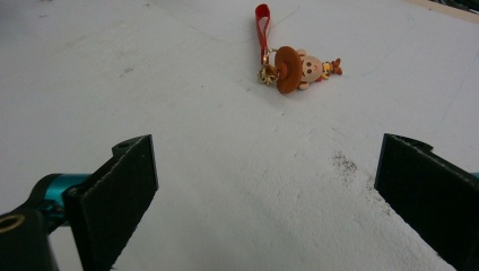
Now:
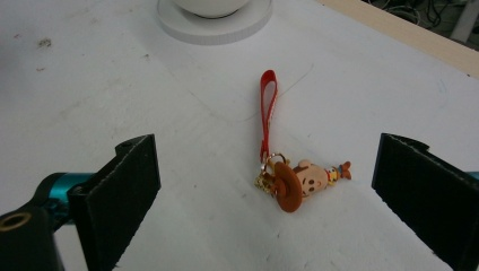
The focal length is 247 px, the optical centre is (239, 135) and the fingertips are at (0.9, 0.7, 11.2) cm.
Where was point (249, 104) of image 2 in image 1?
[246, 32]
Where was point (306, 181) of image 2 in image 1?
[304, 62]
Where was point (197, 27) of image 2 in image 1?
out of view
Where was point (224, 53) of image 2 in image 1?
[220, 1]
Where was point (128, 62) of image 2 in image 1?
[130, 9]
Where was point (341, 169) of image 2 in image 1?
[333, 65]
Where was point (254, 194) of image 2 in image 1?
[257, 88]
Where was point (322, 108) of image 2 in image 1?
[311, 32]
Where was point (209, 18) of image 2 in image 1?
out of view
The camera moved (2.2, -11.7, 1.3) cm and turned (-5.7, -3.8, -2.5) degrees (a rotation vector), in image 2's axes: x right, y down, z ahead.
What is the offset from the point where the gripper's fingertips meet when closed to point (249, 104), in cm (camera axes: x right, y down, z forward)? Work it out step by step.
In image 1: (246, 32)
Lens distortion: small
Corrected for the turn = (246, 32) rotated by (5.7, 3.8, 2.5) degrees = (268, 2)
Shift in y = 2 - 104 = -102 px
Pixels from centre = 2 - 135 = -133 px
Depth = (focal length × move down - pixels from centre × move ahead) / shift = (247 × (-11.7) - (-133) × 1.3) / (-102) = (-2889.9 - (-172.9)) / (-102) = -2717 / (-102) = 26.6 cm
Right of the camera = (x - centre x) × depth / focal length = (249 - 239) × 26.6 / 247 = 1.1 cm
Down from the camera = (y - centre y) × depth / focal length = (104 - 135) × 26.6 / 247 = -3.3 cm
Offset = (right, down, depth) - fingertips = (1.1, -3.3, 26.6) - (0.9, 0.7, 11.2) = (0.2, -4.0, 15.4) cm
Is that point where the fingertips would close? no
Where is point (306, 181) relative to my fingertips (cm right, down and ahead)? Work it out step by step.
In image 1: (304, 62)
Lens distortion: small
Corrected for the turn = (304, 62) rotated by (5.7, 3.8, 2.5) degrees = (328, 36)
Shift in y = 36 - 181 = -145 px
Pixels from centre = 36 - 135 = -99 px
Depth = (focal length × move down - pixels from centre × move ahead) / shift = (247 × (-11.7) - (-99) × 1.3) / (-145) = (-2889.9 - (-128.7)) / (-145) = -2761.2 / (-145) = 19.0 cm
Right of the camera = (x - centre x) × depth / focal length = (306 - 239) × 19.0 / 247 = 5.2 cm
Down from the camera = (y - centre y) × depth / focal length = (181 - 135) × 19.0 / 247 = 3.5 cm
Offset = (right, down, depth) - fingertips = (5.2, 3.5, 19.0) - (0.9, 0.7, 11.2) = (4.3, 2.8, 7.8) cm
Is that point where the fingertips would close? no
